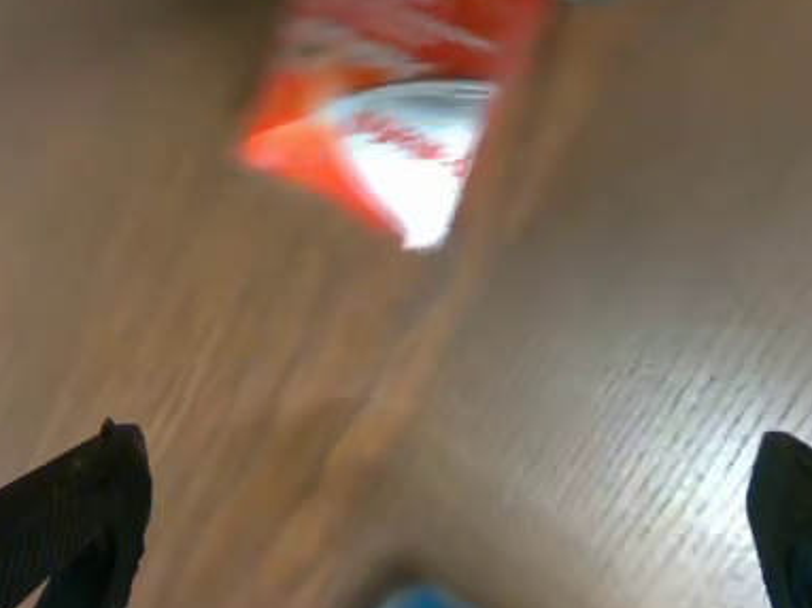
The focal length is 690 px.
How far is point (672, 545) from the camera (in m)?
0.242
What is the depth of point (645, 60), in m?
0.221
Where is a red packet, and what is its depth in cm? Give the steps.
Pixel: (404, 37)
Edges: (278, 31), (488, 119)
Size in pixels = √((488 − 278)² + (119 − 31)²) = 228 px
Actual size ≈ 6.8 cm
Depth = focal length × actual size ÷ size in pixels = 690 × 6.8 ÷ 228 = 20.6 cm
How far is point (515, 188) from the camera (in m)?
0.234
